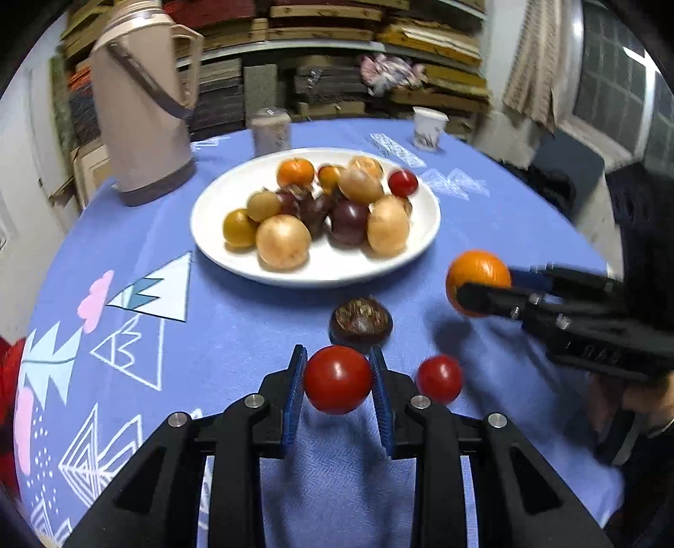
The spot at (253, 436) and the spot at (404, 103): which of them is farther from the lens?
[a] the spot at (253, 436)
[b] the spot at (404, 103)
b
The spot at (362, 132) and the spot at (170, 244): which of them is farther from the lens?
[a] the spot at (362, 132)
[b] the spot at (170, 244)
a
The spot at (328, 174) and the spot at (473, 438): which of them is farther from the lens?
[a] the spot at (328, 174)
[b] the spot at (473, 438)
a
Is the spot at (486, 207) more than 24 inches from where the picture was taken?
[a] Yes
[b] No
b
